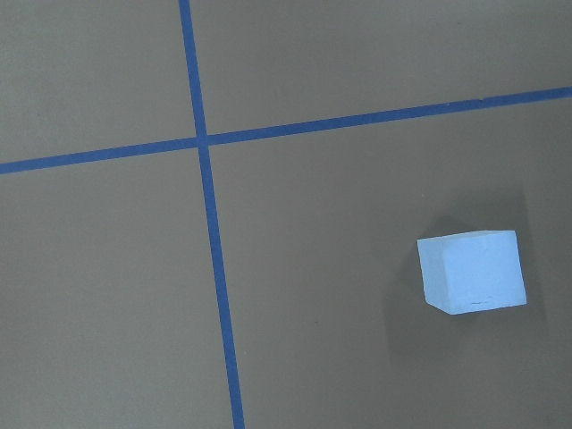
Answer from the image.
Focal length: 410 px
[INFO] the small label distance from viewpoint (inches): not found
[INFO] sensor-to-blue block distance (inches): 12.8
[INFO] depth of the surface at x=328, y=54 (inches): 15.6
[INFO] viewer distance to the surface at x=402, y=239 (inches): 15.3
